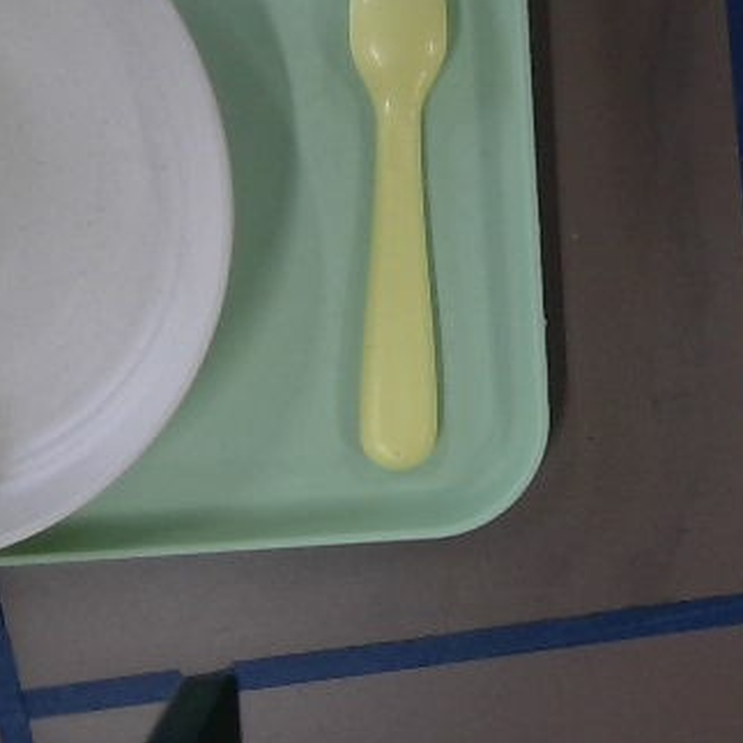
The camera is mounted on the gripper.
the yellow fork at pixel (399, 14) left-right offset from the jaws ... 3.4 cm left
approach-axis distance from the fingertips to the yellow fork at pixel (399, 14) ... 13.7 cm
